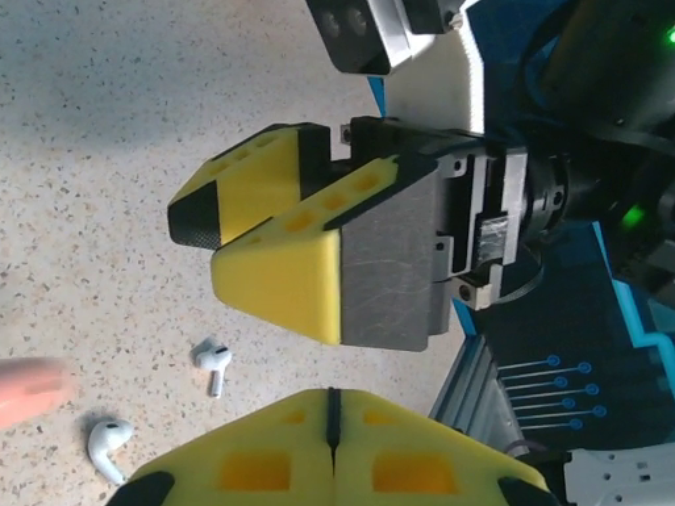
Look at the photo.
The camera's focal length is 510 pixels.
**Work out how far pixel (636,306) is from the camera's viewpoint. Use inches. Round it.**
28 in.

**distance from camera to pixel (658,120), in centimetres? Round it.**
20 cm.

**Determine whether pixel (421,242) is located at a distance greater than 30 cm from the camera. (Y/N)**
N.

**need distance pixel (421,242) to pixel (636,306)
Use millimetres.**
674 mm.

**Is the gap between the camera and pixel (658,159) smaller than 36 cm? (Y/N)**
Y.

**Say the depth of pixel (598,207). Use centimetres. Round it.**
24 cm.

